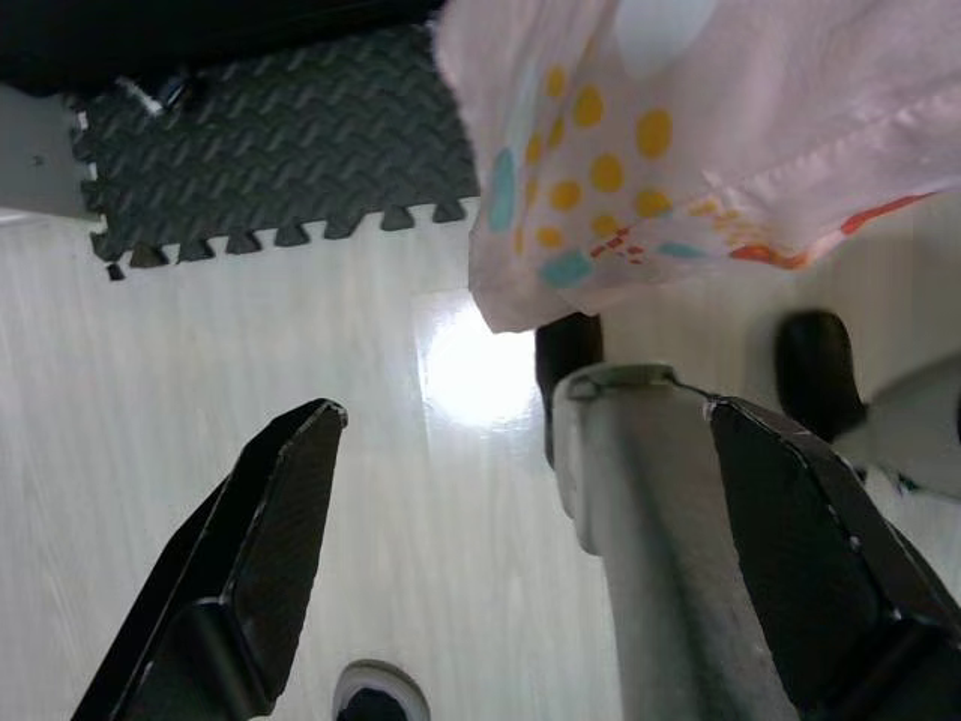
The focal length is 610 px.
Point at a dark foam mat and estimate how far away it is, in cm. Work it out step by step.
Location: (257, 149)
Edge pixels: (245, 61), (293, 246)
Apparent size = sqrt((293 - 245)^2 + (246 - 61)^2) = 191 px
Actual size ≈ 18.0 cm
Distance from the camera = focal length * actual size / apparent size = 610 * 18.0 / 191 = 57.5 cm
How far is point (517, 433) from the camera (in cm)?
66.6
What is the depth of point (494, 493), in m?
0.68
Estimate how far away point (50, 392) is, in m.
0.72
